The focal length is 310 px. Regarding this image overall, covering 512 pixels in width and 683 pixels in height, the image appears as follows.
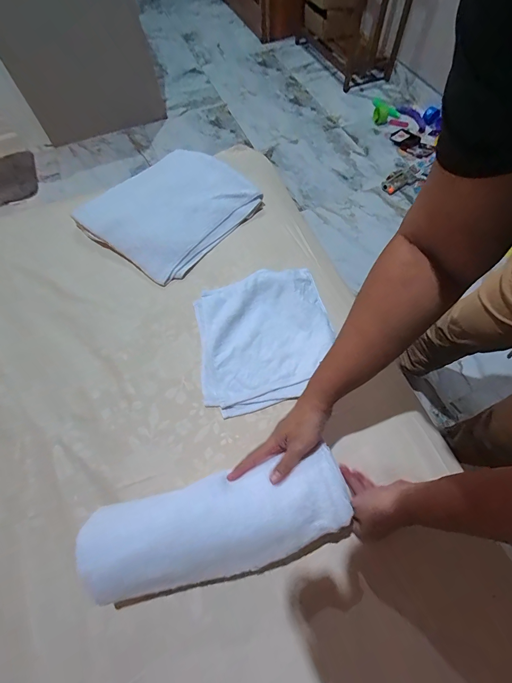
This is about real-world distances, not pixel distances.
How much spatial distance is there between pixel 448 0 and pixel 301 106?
2.355ft

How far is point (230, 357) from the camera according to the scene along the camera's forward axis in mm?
566

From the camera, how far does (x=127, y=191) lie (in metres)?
0.700

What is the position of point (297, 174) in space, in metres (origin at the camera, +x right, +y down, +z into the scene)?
(0.193, -0.773, 1.451)

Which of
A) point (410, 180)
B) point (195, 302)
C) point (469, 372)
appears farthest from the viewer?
point (410, 180)

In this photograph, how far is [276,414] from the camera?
526 millimetres

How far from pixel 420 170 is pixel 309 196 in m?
0.519

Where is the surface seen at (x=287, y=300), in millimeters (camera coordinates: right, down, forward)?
(60, -77, 596)

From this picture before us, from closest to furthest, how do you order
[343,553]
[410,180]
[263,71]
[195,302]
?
[343,553] → [195,302] → [410,180] → [263,71]

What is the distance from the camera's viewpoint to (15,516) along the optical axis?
18.17 inches

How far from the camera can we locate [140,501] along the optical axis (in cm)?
42.3

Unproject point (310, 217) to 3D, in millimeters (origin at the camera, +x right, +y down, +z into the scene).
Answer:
(240, -542, 1370)

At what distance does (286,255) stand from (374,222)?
0.817 metres

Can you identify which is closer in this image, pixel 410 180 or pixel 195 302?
pixel 195 302

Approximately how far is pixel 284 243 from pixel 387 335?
40.1cm

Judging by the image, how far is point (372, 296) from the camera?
370mm

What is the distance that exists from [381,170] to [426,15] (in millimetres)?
698

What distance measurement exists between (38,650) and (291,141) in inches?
75.32

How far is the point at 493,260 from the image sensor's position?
0.325 m

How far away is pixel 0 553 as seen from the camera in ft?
1.439

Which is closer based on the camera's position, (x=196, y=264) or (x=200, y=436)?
(x=200, y=436)

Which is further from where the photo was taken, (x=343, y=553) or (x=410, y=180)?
(x=410, y=180)

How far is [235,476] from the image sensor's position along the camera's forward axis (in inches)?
17.02
